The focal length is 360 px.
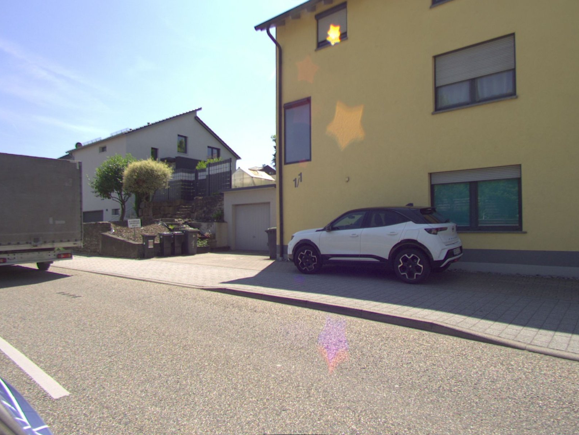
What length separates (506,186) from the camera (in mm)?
8116

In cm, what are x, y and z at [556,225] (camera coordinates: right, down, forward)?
(550, 15, 731)

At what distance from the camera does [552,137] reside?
7417 mm

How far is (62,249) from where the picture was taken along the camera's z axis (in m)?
9.75

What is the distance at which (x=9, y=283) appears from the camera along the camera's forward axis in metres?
9.51

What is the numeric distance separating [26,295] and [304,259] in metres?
5.95

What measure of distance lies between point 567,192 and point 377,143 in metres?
4.43

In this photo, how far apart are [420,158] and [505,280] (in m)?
3.41

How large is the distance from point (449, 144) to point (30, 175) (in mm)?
10393

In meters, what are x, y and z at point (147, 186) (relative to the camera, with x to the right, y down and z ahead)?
(-7.04, -1.50, 18.07)

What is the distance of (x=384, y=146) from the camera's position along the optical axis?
32.0 ft

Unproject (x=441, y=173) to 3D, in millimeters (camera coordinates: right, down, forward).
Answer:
(3795, -1076, 8927)

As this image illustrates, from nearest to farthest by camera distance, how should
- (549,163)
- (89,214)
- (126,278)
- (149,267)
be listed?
(549,163) → (126,278) → (89,214) → (149,267)

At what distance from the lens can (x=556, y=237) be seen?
23.9ft

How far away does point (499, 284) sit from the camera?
6.76 meters

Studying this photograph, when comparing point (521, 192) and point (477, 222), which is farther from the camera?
point (477, 222)

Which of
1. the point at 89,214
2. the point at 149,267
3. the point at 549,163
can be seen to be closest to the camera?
the point at 549,163

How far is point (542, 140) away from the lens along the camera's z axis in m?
7.52

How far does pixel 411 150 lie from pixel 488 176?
192cm

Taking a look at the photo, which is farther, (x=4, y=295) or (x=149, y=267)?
(x=149, y=267)

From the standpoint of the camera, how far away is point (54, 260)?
985cm

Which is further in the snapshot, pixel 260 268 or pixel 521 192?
pixel 260 268

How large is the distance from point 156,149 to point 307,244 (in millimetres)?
23133
